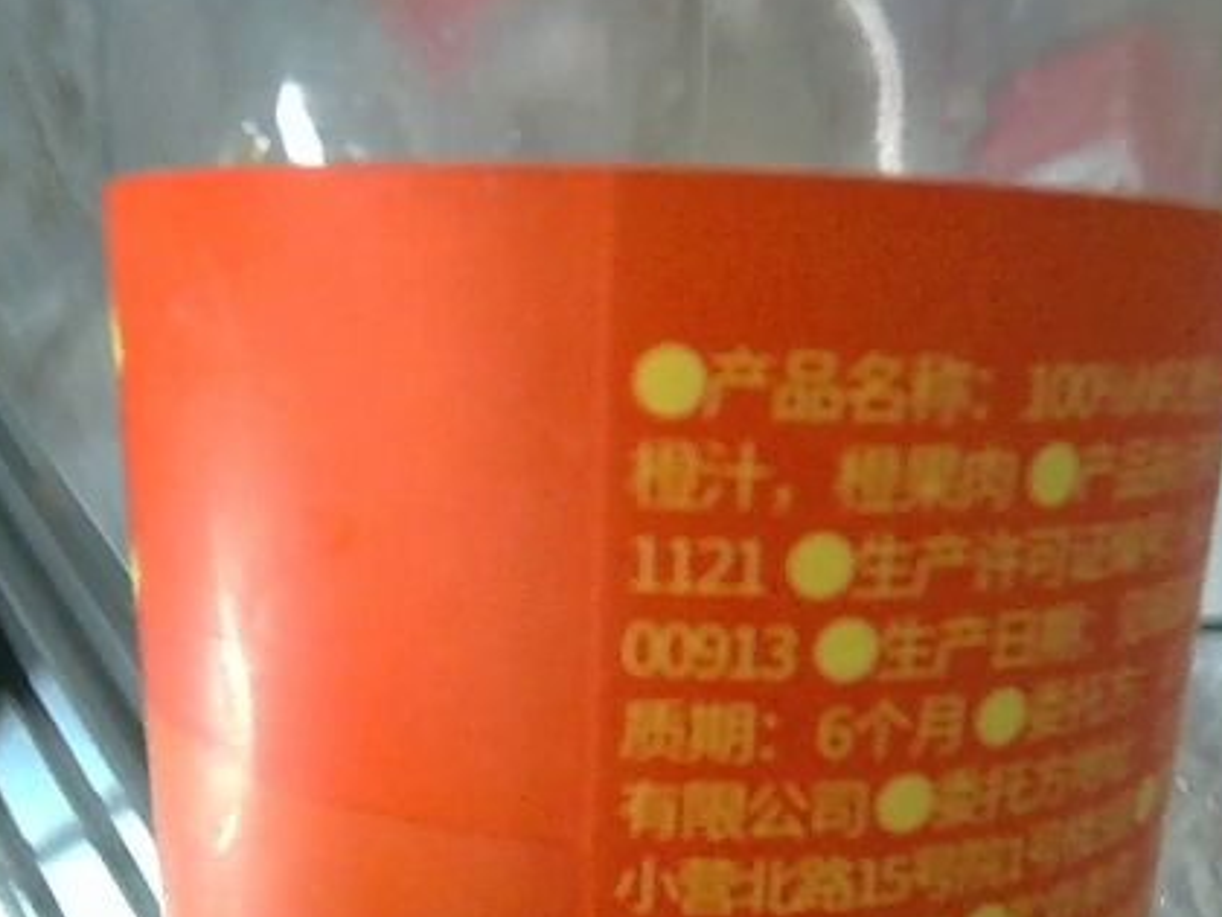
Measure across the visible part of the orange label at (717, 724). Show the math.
Actual span: about 4.7 cm
Endpoints: (149, 724), (1173, 724)
Span in the image = 1173 - 149 = 1024 px
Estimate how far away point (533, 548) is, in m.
0.040
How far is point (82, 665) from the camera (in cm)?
33.7
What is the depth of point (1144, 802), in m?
0.052
